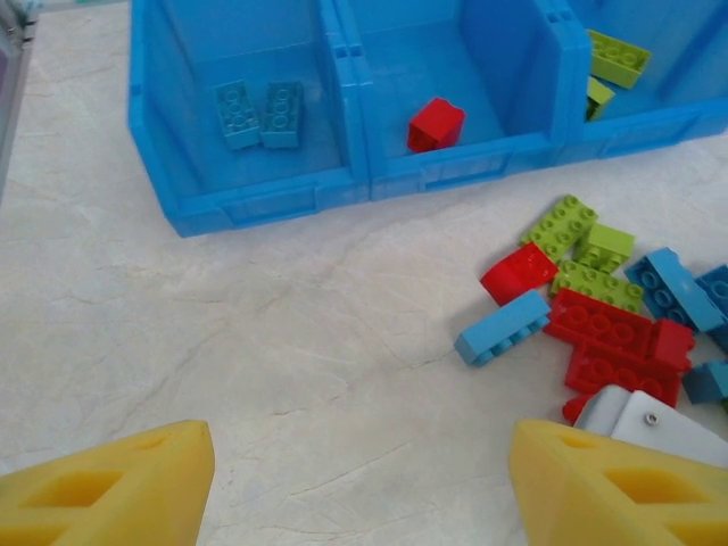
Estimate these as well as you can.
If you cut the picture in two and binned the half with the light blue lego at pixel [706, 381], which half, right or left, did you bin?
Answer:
right
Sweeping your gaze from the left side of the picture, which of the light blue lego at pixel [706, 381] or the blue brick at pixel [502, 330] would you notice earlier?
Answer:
the blue brick
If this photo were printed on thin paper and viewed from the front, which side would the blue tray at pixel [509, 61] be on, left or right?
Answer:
right
